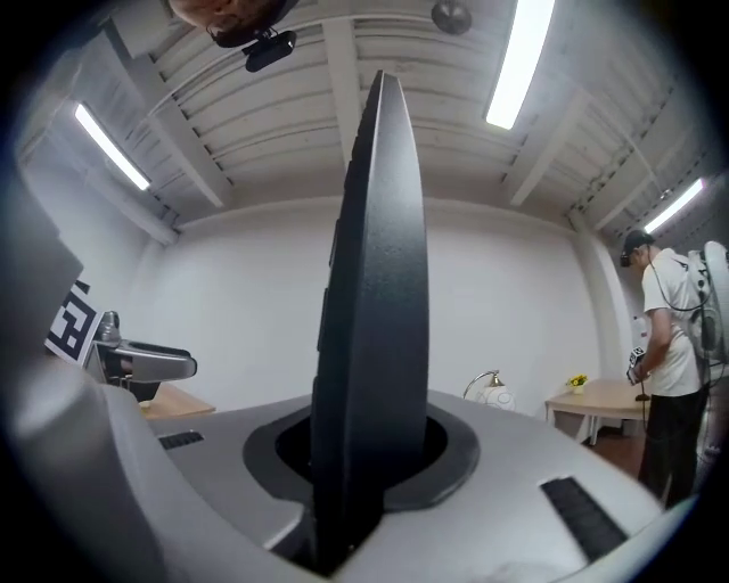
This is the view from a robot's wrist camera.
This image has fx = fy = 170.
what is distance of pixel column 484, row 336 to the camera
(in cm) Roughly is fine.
115 centimetres
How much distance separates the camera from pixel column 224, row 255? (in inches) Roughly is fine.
55 inches
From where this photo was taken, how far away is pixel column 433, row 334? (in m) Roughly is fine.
1.16 metres
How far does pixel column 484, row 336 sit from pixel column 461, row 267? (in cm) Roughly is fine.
59 centimetres
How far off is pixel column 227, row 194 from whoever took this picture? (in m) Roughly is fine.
1.56 metres
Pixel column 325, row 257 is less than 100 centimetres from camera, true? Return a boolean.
False
